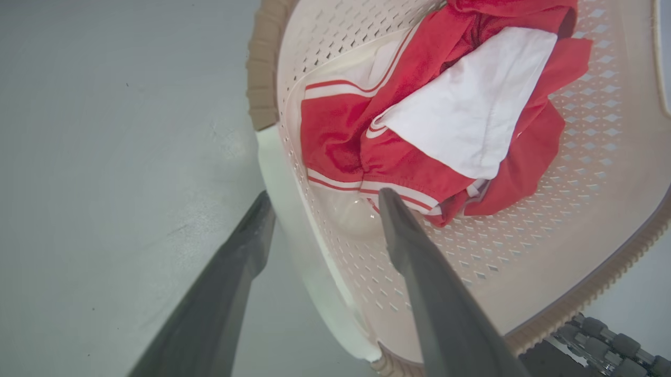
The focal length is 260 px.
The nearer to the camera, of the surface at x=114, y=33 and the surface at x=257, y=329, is the surface at x=114, y=33.
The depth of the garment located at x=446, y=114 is twenty-three centimetres.
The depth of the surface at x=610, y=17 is nineteen centimetres.
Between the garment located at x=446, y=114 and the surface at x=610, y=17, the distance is fifteen centimetres.
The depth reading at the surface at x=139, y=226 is twenty-four centimetres.
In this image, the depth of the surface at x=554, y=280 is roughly nineteen centimetres.
